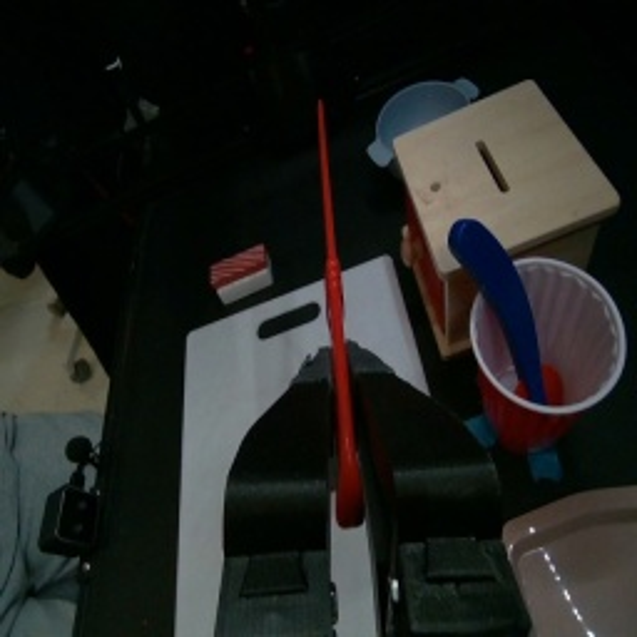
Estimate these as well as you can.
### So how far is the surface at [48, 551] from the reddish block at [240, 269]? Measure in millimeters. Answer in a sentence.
I get 293 mm.

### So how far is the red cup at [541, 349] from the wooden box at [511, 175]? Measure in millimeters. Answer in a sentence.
I get 117 mm.

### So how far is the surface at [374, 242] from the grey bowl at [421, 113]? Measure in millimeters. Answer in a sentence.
I get 165 mm.

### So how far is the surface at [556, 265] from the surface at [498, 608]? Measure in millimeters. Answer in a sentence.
I get 281 mm.

